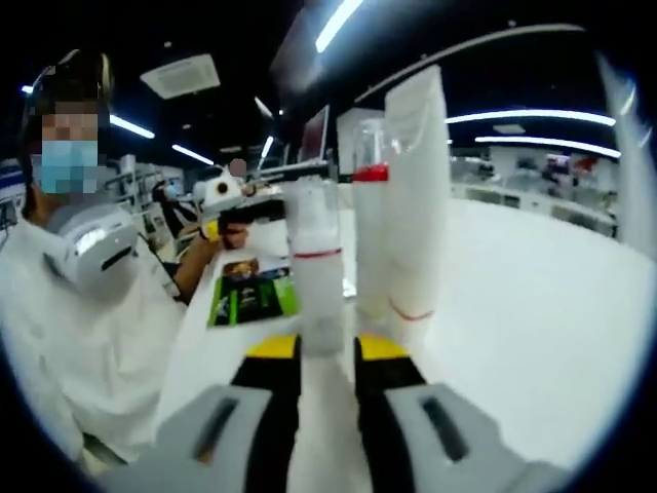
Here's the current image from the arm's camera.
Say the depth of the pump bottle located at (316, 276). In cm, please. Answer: about 12.7 cm
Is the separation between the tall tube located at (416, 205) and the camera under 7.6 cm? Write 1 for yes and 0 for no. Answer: 0
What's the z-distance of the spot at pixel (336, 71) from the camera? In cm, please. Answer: about 272.2 cm
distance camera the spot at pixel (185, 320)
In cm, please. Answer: about 18.3 cm
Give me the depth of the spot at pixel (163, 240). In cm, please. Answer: about 341.3 cm
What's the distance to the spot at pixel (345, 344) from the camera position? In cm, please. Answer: about 15.5 cm
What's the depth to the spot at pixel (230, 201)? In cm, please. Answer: about 37.2 cm
